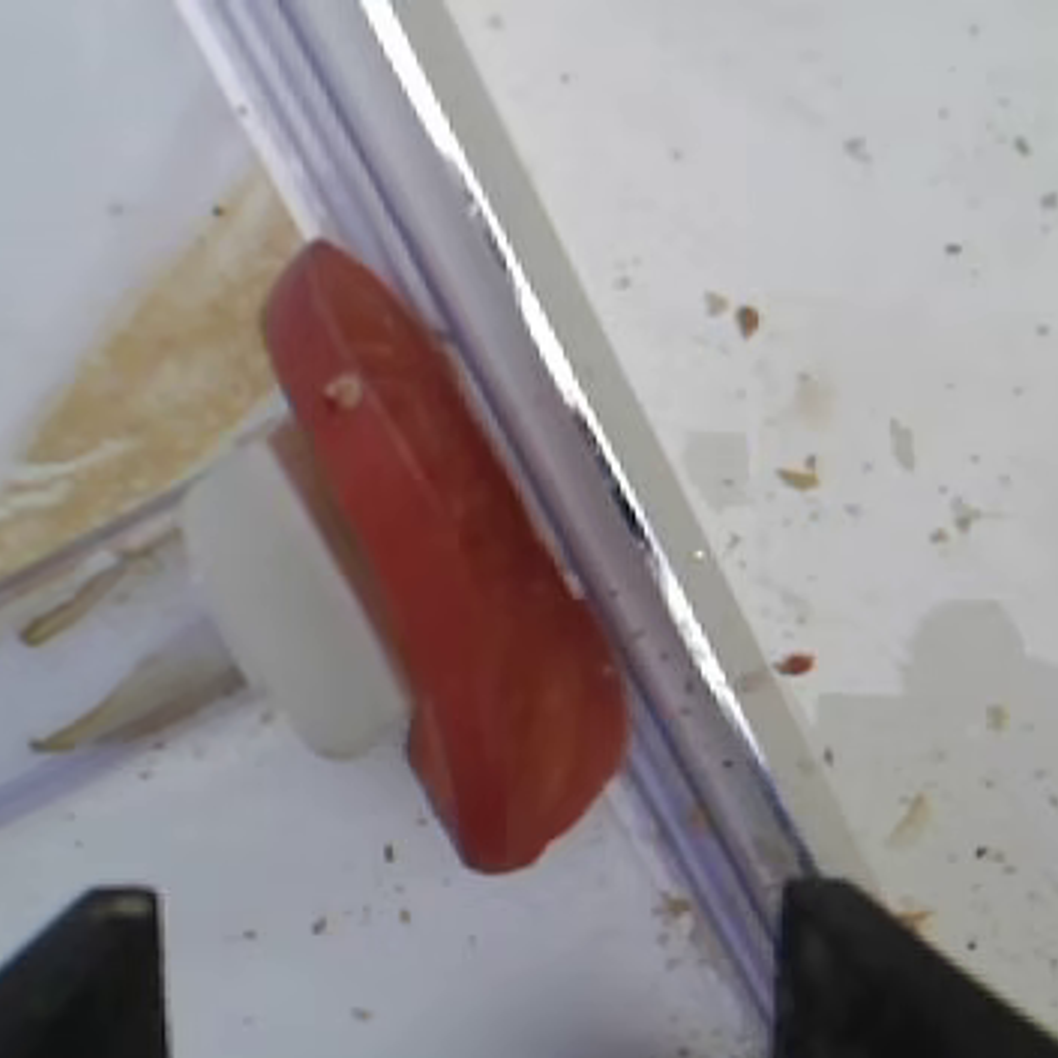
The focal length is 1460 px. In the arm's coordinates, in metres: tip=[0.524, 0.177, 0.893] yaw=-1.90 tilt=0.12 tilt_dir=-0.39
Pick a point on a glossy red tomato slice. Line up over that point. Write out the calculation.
Glossy red tomato slice: pixel (508, 666)
Going straight down, the gripper lands at: (461, 743)
Gap right in the image ≈ 0.006 m
Gap up in the image ≈ 0.010 m
Image right, in the arm's axes = (cos(yaw), sin(yaw)) = (cos(-1.90), sin(-1.90)) = (-0.323, -0.946)
Image up, in the arm's axes = (-sin(yaw), cos(yaw)) = (0.946, -0.323)
Move = gap right × image right + gap up × image up = 0.006 × (-0.323, -0.946) + 0.010 × (0.946, -0.323) = (0.008, -0.009) m
Goal = tip + move = (0.524, 0.177) + (0.008, -0.009) = (0.532, 0.168) m
Distance to move = √(0.008² + (-0.009)²) = 0.012 m
Lined up before the move (within 0.02 m)? 0.012 < 0.02, so yes
